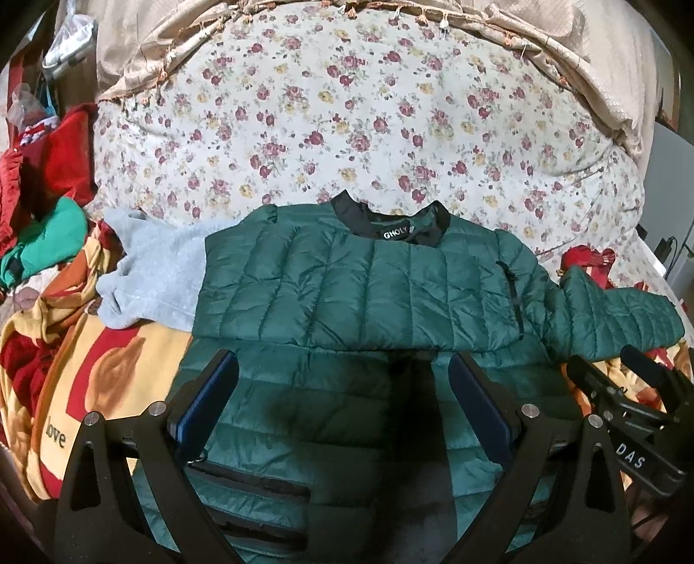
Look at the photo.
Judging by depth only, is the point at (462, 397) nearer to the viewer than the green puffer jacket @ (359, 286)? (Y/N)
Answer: Y
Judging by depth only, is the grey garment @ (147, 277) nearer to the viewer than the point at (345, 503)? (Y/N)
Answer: N
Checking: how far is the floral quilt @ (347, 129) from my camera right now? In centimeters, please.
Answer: about 39.3 cm
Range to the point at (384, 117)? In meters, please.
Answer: about 0.382 m
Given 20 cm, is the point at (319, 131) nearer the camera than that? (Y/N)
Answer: N
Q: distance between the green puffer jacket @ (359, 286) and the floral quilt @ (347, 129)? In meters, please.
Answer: about 0.279 m
